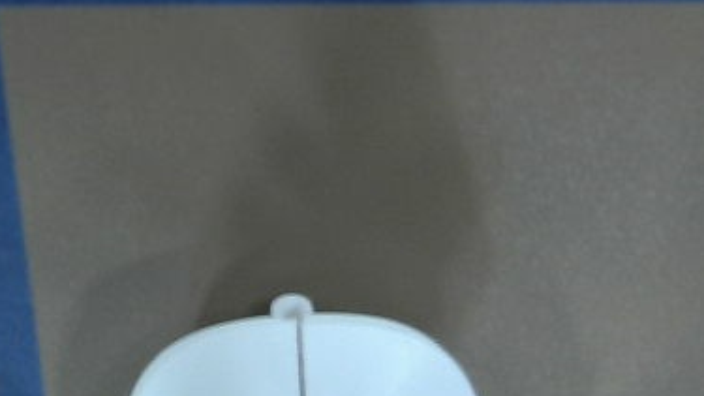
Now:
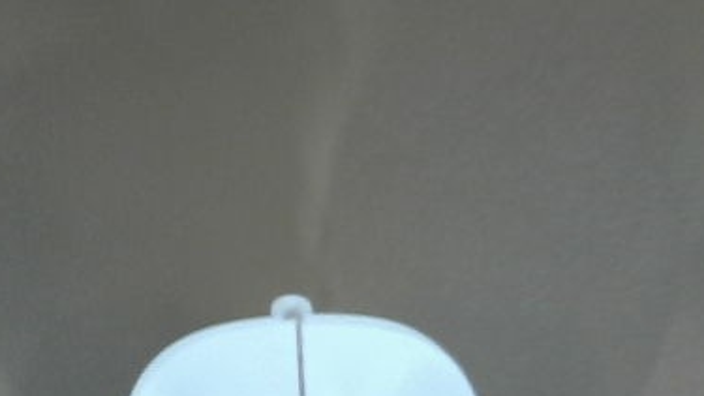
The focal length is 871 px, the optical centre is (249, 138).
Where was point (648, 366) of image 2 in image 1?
out of view
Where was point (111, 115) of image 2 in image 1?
[228, 188]
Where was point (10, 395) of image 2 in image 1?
out of view
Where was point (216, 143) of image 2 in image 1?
[350, 218]
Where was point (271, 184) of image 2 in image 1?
[412, 264]
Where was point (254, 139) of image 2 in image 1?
[394, 213]
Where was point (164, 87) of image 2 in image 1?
[291, 155]
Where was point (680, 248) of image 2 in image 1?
out of view
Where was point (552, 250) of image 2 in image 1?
out of view
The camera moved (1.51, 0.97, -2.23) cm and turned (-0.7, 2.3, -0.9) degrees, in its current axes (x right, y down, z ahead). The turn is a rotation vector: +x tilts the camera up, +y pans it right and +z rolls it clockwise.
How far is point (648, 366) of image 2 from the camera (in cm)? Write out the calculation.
Match in image 1: out of view, so can't triangulate
Depth by eye: about 18.1 cm
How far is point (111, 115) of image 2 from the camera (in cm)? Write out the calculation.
Match in image 1: (228, 188)
Lens distortion: small
With the camera's turn undone = (228, 188) rotated by (0.7, -2.3, 0.9) degrees = (192, 177)
Parallax in x = 192 - 111 = 81 px
Pixels from centre = 192 - 249 = -57 px
Depth = (focal length * move right - pixels from centre * move ahead) / parallax = (871 * 1.51 - (-57) * (-2.23)) / 81 = (1315.21 - 127.11) / 81 = 1188.1 / 81 = 14.7 cm
